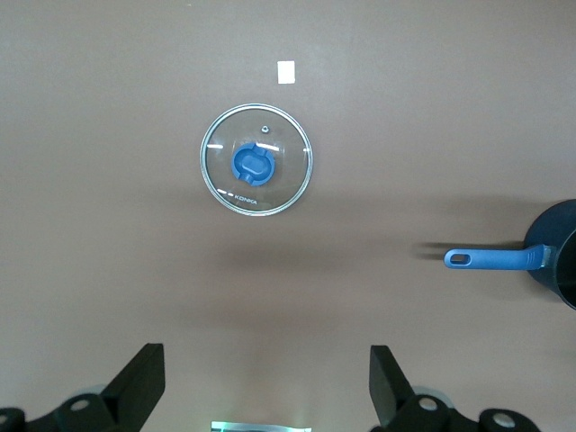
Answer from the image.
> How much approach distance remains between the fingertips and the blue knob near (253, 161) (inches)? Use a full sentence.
Only counting the approach direction, the blue knob near (253, 161) is forward of the fingertip plane by 14.0 in.
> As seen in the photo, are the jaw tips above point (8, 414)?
Yes.
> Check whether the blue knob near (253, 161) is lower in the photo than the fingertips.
No.
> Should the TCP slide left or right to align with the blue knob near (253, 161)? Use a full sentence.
Relative to the gripper, the blue knob near (253, 161) is on the left.
